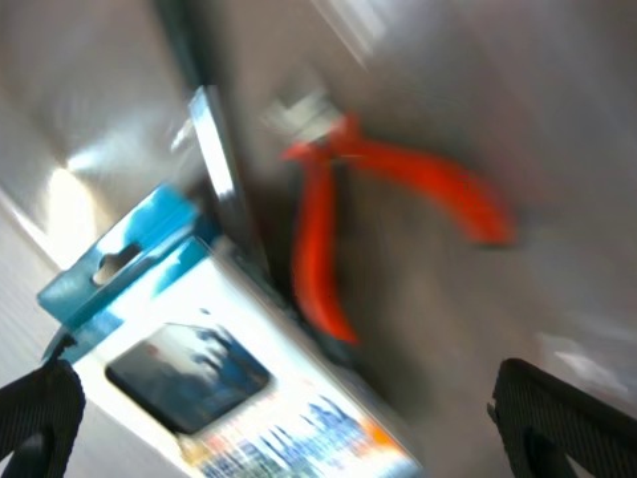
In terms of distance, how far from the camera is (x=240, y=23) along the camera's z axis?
0.518 feet

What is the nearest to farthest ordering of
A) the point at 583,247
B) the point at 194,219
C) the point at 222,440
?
the point at 194,219
the point at 222,440
the point at 583,247

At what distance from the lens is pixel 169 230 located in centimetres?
13.7

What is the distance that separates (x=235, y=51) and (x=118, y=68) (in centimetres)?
4.6

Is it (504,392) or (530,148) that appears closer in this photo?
(504,392)

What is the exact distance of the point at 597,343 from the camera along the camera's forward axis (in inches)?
7.69

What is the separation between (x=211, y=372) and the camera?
0.147 meters

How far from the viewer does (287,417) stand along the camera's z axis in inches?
6.15

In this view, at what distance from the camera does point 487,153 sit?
6.80 inches

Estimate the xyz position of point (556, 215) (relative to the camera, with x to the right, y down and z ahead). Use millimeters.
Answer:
(95, -9, 180)

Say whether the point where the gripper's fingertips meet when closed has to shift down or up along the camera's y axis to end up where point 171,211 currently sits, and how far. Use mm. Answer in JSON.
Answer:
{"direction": "up", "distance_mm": 43}

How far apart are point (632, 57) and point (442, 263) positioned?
10.0 cm

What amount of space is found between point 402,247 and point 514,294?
0.171 feet

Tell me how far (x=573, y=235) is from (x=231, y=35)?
0.157 meters

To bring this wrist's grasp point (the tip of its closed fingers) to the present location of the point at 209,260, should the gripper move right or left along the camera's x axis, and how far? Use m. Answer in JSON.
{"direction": "left", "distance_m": 0.027}

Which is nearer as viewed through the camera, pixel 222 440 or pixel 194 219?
pixel 194 219

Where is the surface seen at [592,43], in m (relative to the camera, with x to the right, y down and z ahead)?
(0.099, -0.071, 0.163)

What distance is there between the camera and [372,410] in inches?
6.36

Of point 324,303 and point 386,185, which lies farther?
point 386,185

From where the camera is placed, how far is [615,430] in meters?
0.066

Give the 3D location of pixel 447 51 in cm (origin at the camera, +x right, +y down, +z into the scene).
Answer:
(4.8, -7.0, 16.3)

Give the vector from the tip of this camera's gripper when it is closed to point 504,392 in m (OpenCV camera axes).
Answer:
(0.048, -0.002, 0.001)

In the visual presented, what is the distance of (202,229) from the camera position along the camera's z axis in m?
0.138

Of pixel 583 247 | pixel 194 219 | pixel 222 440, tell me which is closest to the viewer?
pixel 194 219

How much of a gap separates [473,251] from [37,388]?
0.159 m

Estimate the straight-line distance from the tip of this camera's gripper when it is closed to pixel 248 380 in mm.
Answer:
59

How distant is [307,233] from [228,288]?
3.5 cm
